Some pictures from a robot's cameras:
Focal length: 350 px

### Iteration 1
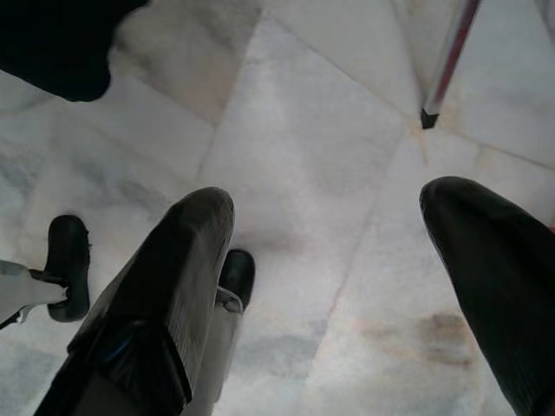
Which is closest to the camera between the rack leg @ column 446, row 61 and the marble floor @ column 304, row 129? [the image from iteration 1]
The rack leg is closer to the camera.

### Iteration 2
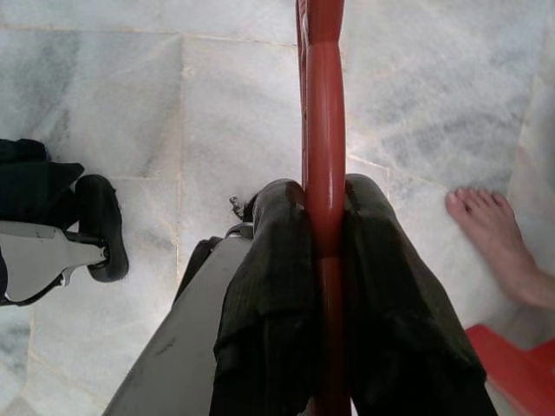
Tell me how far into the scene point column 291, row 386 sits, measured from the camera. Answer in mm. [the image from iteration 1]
It's roughly 640 millimetres from the lens.
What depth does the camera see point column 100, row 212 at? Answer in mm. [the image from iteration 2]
I'd say 578 millimetres.
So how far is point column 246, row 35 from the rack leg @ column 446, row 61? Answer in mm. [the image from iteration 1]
About 340 millimetres.
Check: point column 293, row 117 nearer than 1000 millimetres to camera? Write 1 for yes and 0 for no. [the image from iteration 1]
1
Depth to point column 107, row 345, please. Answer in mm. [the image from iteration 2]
659 millimetres from the camera.
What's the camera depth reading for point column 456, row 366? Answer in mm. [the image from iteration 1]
Around 644 millimetres.
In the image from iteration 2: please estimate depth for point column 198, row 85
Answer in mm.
I'd estimate 602 millimetres.
